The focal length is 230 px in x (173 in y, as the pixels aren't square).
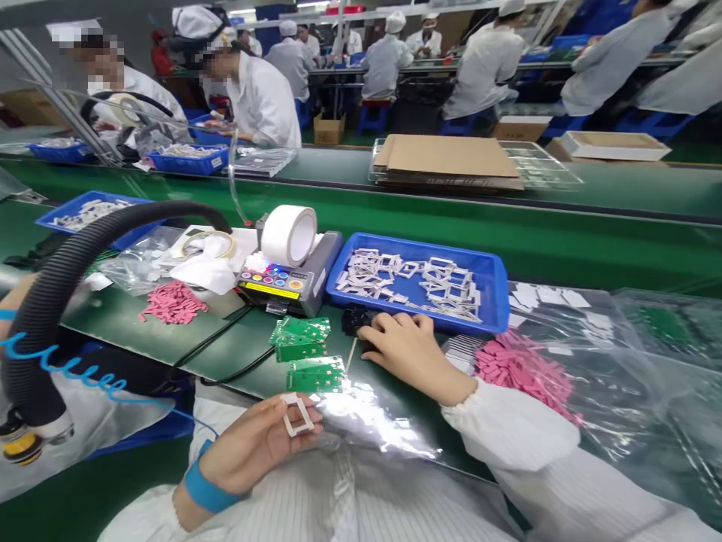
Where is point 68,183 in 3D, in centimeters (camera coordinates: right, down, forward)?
(-179.5, -73.5, 101.3)

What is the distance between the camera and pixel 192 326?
355 millimetres

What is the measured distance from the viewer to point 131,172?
2.490 ft

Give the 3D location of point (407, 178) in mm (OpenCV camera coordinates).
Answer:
(123, -352, 724)

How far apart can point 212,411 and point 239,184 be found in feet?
2.846

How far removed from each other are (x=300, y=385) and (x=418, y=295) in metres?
0.273

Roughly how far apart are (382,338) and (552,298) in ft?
1.037

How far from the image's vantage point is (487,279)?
17.98 inches

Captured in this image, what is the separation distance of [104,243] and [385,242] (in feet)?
1.354

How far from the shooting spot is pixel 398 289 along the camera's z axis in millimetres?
464

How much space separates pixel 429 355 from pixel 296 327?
0.190 metres

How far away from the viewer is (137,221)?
7.79 inches

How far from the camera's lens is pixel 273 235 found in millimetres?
242

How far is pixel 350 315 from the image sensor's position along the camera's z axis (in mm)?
386

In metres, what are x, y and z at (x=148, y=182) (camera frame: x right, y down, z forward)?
(-1.036, -0.589, 0.918)

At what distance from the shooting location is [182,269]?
0.913ft

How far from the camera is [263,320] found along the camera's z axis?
0.416 m

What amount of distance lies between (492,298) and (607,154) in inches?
76.95
